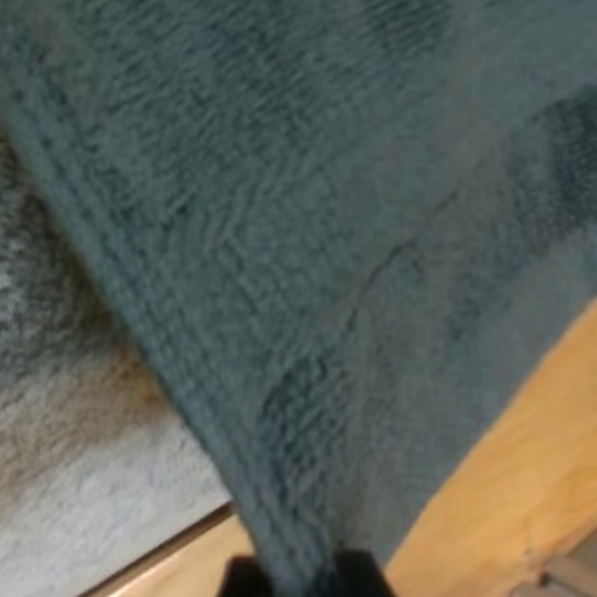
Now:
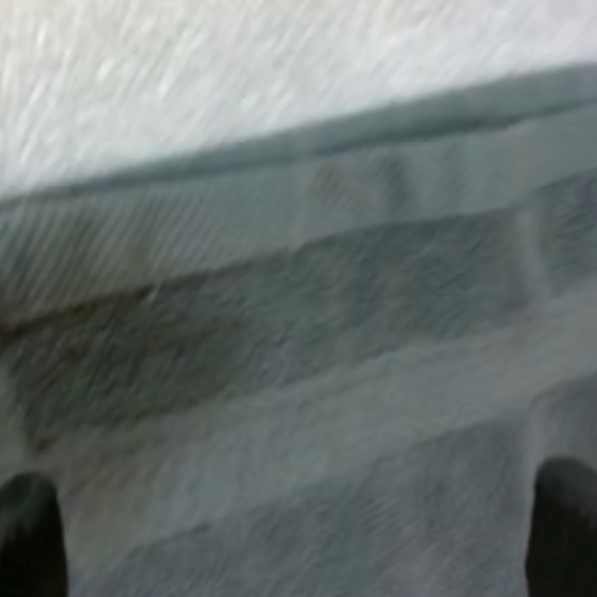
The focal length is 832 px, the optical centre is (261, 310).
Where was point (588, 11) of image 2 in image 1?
out of view
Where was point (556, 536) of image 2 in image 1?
on the gripper
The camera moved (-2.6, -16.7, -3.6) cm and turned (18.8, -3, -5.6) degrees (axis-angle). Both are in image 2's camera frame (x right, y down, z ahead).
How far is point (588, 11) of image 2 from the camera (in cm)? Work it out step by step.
Same point in image 1: out of view, so can't triangulate
Depth ≈ 23.5 cm
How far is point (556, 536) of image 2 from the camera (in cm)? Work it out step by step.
Same point in image 1: it moves with the camera, so can't triangulate
Depth ≈ 9.2 cm
